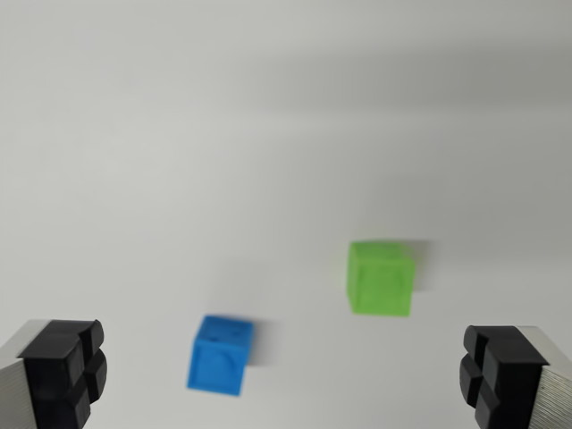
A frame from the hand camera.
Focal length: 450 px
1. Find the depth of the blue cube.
The z-distance from the camera to the blue cube is 45.0 cm.
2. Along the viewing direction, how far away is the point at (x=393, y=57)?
By my estimate, the point at (x=393, y=57) is 42.0 cm from the camera.
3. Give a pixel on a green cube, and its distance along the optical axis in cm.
(x=381, y=277), 42.5 cm
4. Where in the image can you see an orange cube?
I can't tell, because I don't see any orange cube.
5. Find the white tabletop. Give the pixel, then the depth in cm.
(x=268, y=134), 43.8 cm
